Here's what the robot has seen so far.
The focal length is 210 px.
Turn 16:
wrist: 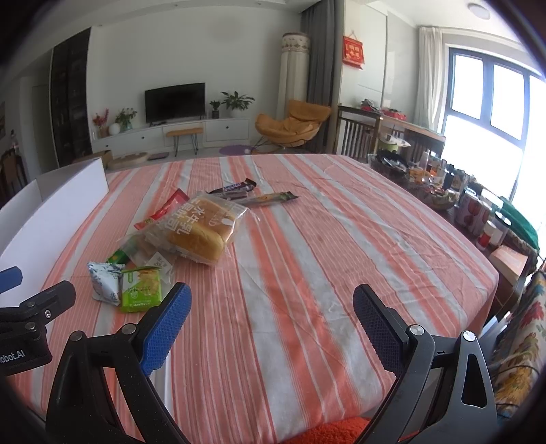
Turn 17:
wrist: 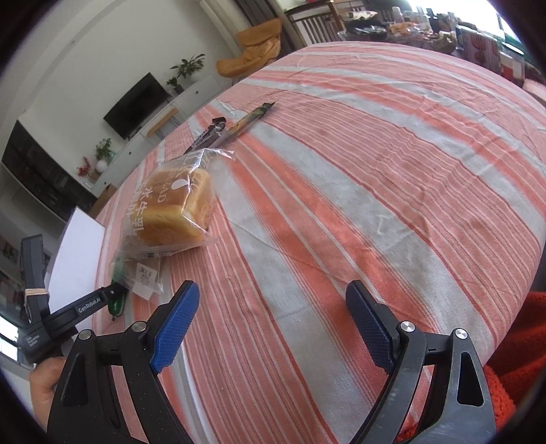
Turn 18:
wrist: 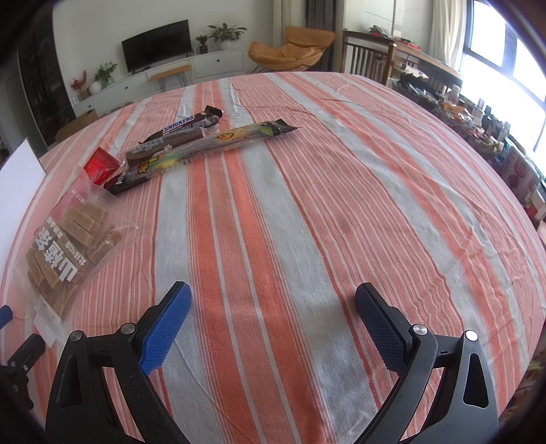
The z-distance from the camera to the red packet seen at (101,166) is 18 cm.
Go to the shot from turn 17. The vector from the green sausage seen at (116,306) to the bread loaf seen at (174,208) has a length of 17 cm.
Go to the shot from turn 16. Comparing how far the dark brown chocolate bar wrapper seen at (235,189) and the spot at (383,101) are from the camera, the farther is the spot at (383,101).
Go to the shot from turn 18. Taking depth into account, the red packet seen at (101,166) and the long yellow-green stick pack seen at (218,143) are 15 cm apart.
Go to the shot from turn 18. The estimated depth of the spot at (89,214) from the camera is 12 cm.
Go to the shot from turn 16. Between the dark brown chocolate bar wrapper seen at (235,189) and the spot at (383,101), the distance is 294 cm.
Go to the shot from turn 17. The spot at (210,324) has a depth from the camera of 15 cm.
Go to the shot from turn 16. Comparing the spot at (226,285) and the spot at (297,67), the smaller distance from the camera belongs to the spot at (226,285).
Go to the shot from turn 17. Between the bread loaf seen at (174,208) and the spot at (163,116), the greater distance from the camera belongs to the spot at (163,116).
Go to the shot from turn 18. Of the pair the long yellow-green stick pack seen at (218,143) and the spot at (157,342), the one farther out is the long yellow-green stick pack seen at (218,143).
